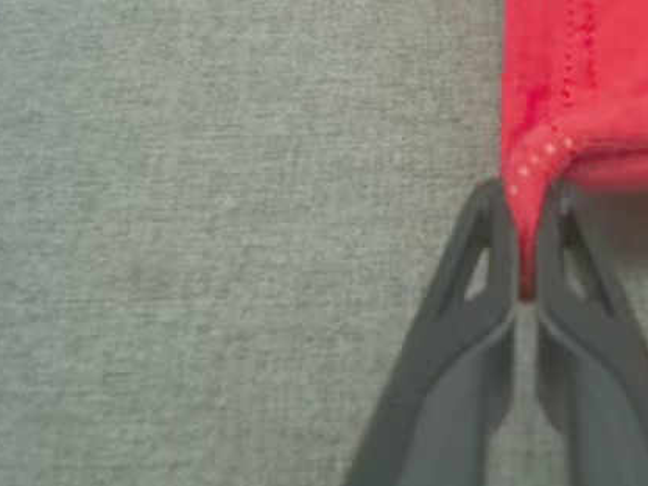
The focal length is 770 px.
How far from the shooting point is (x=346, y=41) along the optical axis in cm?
16.7

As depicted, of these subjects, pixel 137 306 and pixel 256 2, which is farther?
pixel 256 2

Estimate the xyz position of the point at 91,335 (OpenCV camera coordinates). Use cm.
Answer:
(-3.8, 1.5, 14.4)

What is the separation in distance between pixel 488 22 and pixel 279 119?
0.050 m

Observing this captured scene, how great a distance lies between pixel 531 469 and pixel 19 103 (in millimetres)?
133

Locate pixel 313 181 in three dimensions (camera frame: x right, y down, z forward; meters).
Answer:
(-0.001, -0.012, 0.150)

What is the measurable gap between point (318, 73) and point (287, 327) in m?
0.058

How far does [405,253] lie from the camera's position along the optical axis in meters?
0.136

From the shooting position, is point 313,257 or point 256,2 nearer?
point 313,257

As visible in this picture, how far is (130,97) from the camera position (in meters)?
0.173

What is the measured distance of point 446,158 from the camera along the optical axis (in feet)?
0.474

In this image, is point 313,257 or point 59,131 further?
point 59,131

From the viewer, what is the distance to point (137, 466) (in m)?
0.130

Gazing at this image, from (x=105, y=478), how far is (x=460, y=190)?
0.243 ft

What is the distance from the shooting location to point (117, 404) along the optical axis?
136 millimetres

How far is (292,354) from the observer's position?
0.436ft

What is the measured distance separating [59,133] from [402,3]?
78 millimetres

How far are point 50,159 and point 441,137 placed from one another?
80 millimetres

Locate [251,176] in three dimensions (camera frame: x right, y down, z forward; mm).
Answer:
(-13, -13, 153)

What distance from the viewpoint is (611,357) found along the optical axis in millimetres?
71

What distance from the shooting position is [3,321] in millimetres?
150
